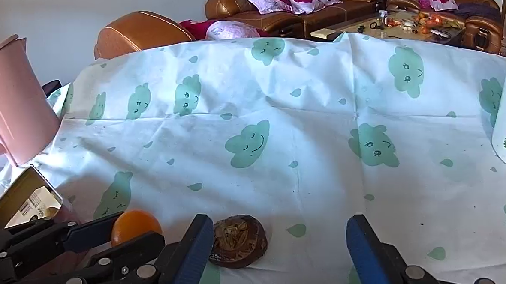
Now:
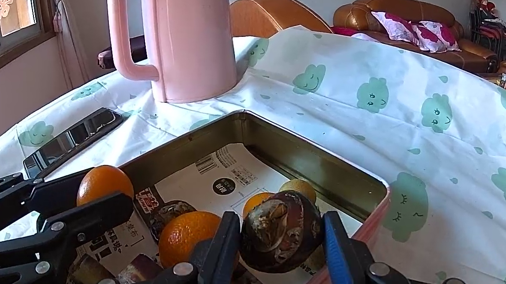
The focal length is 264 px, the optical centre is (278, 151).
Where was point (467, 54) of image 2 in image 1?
[349, 3]
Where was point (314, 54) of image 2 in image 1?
[99, 84]
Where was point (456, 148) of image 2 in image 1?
[196, 125]
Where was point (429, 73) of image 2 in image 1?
[180, 60]
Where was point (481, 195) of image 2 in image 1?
[197, 167]
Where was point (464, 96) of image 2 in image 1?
[213, 67]
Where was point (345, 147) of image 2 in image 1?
[91, 164]
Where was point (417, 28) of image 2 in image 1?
out of view
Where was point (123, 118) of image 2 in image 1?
out of view
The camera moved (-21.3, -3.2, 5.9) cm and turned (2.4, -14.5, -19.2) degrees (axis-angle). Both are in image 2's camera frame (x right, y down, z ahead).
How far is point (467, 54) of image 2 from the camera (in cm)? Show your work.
Match in image 1: (349, 3)
Lens distortion: too large to triangulate
Estimated depth ~ 234.1 cm
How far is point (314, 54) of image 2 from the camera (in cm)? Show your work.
Match in image 1: (99, 84)
Lens distortion: too large to triangulate
Estimated depth ~ 38.1 cm
